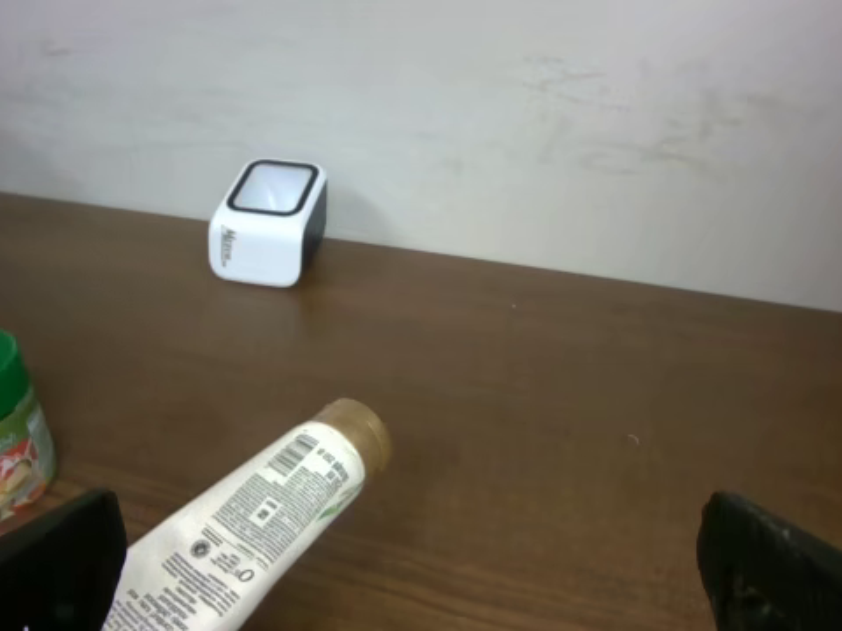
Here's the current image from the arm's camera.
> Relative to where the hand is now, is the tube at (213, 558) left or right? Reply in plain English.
The tube? left.
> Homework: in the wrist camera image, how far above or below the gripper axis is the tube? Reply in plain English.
Roughly 12.3 centimeters down.
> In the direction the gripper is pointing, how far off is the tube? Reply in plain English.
10.2 centimeters.
